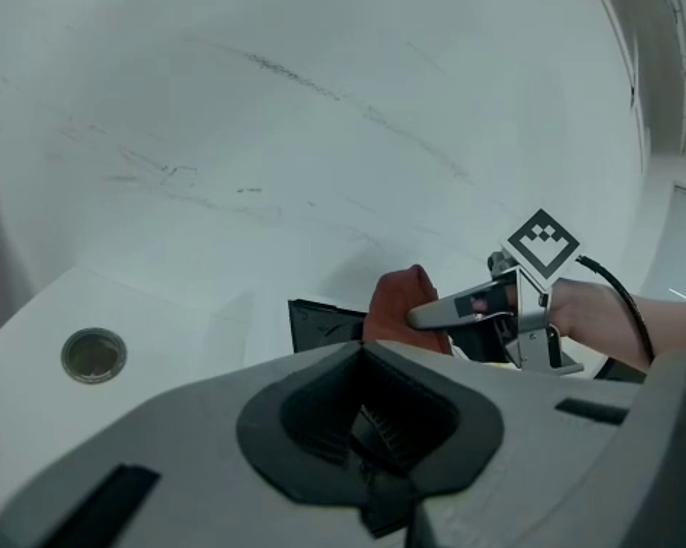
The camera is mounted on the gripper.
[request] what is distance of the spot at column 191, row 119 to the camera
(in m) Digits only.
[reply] 0.165
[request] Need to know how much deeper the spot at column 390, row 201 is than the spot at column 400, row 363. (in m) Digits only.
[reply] 0.177
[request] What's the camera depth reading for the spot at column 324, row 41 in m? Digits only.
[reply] 0.153
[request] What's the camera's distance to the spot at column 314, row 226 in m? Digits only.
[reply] 0.257
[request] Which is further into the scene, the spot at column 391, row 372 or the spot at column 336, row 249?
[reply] spot at column 336, row 249
